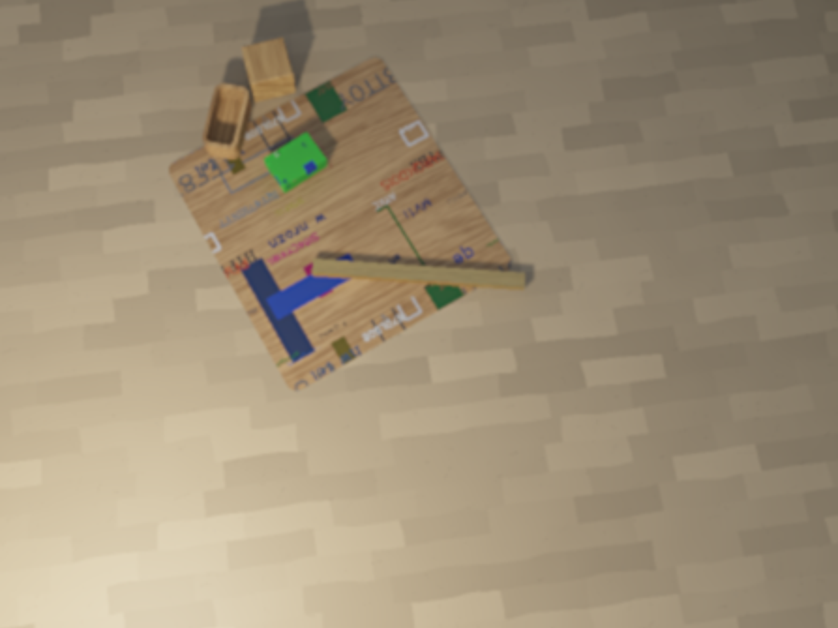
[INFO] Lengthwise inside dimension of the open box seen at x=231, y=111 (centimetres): 6.5
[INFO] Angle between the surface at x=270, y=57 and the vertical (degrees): 90
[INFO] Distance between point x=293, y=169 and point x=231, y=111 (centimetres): 10.5
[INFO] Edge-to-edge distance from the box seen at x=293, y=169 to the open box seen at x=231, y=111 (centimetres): 3.1
